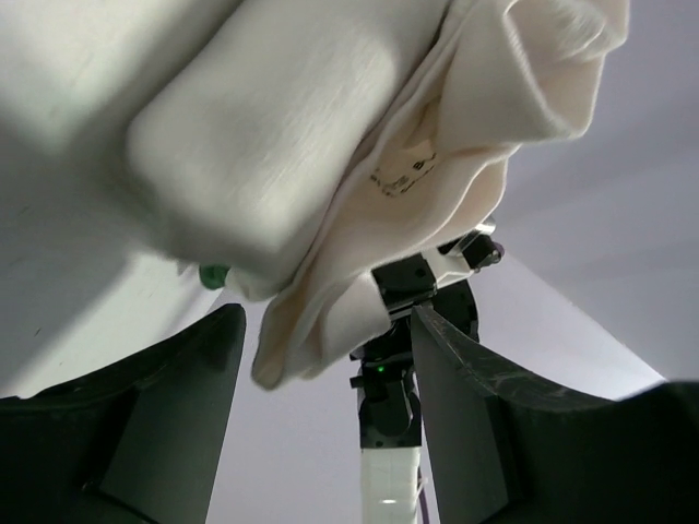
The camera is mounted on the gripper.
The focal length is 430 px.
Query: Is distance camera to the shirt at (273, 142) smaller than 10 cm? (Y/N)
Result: Y.
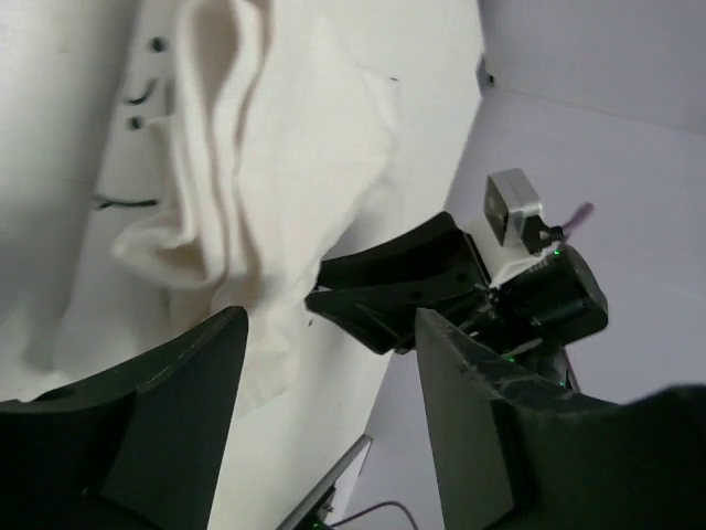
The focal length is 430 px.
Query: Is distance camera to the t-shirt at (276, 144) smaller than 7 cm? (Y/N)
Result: N.
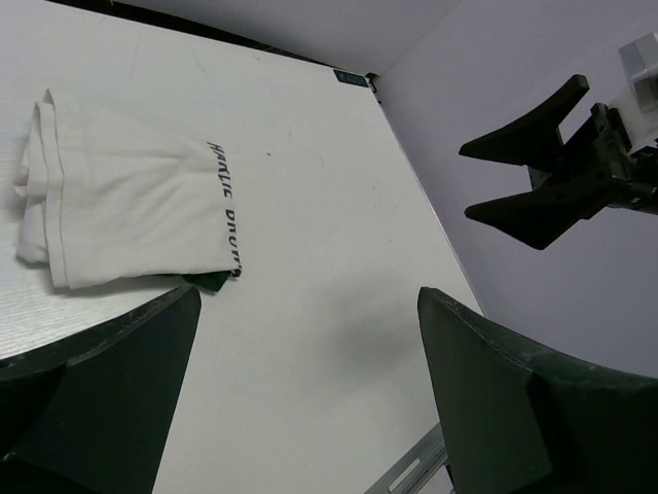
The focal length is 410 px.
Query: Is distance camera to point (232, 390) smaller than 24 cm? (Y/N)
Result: N.
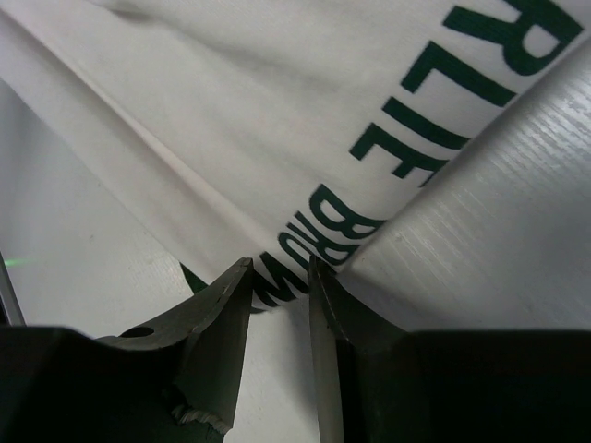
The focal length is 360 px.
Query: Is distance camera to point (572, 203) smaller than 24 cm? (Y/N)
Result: Y.
